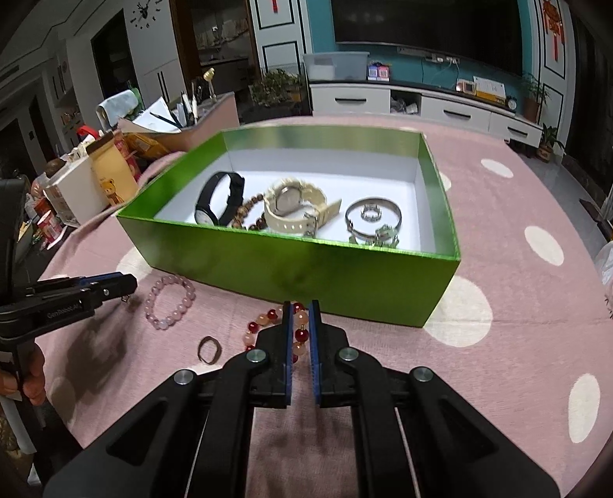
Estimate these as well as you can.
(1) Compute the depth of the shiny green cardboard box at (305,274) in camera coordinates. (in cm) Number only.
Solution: 14.4
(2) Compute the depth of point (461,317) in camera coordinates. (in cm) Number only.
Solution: 15.3
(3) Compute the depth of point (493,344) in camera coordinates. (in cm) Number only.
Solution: 13.0
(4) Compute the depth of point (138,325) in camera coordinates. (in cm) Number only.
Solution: 17.4
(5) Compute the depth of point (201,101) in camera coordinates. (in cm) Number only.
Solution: 48.2
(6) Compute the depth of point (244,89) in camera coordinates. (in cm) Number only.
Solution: 310.1
